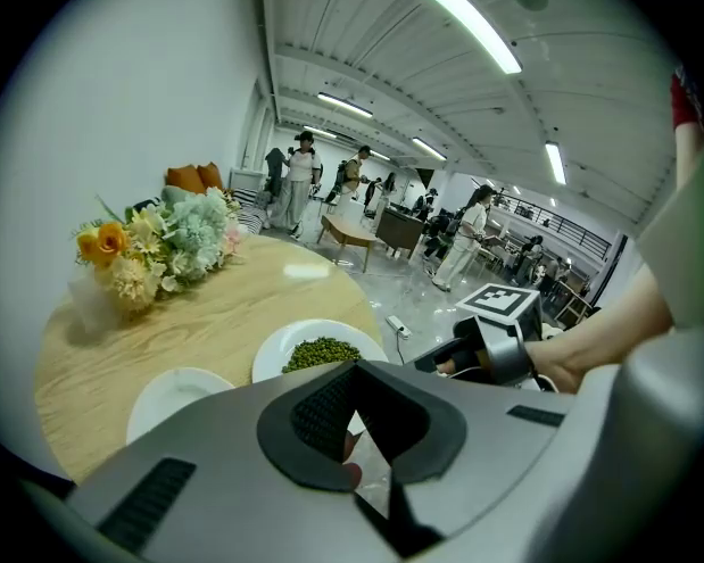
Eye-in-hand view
(1) am i right that point column 397, row 218 is further from camera than the bean plate at column 321, row 353
Write 1 for yes and 0 for no.
Solution: 1
(2) the depth at point column 406, row 333? Measure in m. Leave out the unit.
Solution: 1.34
(3) Which is nearer in depth, point column 408, row 237 or point column 225, row 323?
Solution: point column 225, row 323
(4) Not the pixel distance, the real one: how far is the bean plate at column 321, row 353 from point column 405, row 338? Measure in m. Leave out the unit.
Solution: 1.28
(5) Depth of point column 330, row 427 from the viewer? Measure in m. Leave out the unit.
Solution: 0.08
(6) Can you tell how far point column 382, row 226 is from the camera? Measure in m. Leave out the unit.
Solution: 3.09
(7) If I'm looking through this camera, how far away is point column 405, row 338? Measure in m. Leave out the unit.
Solution: 1.33
(8) What's the spatial distance between point column 408, row 237 and point column 406, row 333? Measure in m. Leave out the unit.
Solution: 2.04
